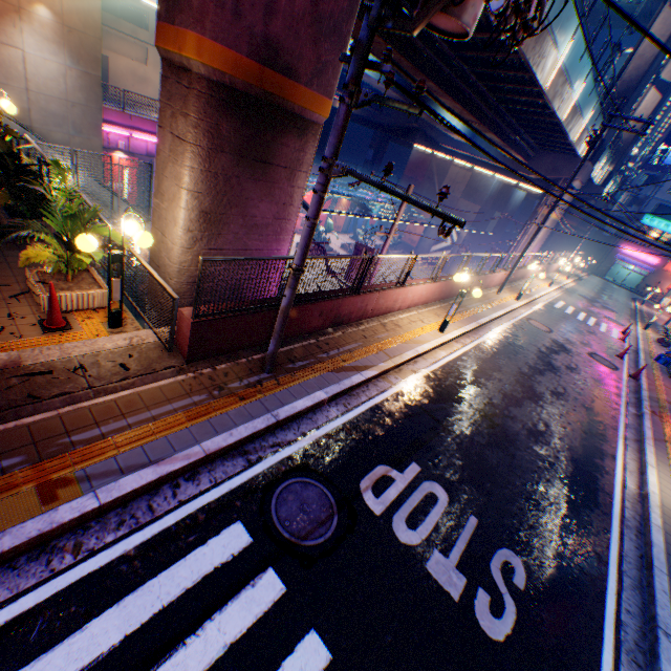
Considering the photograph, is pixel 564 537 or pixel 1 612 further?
pixel 564 537

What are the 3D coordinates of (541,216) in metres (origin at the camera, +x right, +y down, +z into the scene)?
(18.04, -10.42, 29.38)

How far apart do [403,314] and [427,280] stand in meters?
2.03

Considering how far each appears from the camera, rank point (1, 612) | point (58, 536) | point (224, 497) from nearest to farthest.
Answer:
1. point (1, 612)
2. point (58, 536)
3. point (224, 497)

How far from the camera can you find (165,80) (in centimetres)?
600

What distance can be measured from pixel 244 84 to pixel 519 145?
2634cm

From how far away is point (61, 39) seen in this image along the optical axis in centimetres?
1550

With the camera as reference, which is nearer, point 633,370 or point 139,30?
point 633,370

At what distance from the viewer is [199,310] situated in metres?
5.90

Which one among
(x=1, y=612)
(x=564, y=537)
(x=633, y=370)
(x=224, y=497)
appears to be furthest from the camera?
(x=633, y=370)

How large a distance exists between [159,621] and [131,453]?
2054 mm

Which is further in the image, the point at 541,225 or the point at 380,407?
the point at 541,225

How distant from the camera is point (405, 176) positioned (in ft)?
153

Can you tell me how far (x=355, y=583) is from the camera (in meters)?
4.48

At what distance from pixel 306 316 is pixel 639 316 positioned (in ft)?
121

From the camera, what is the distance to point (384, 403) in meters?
7.92

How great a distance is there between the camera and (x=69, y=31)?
15547 mm

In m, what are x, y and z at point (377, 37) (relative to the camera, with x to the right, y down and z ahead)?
(1.52, -10.65, 11.98)

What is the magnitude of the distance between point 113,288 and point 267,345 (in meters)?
3.20

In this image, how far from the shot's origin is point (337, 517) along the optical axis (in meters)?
5.16

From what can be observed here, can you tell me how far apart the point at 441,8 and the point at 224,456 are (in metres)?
6.55

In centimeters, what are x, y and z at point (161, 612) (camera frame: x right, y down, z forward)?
(-186, 298, 361)

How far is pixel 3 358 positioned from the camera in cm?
500
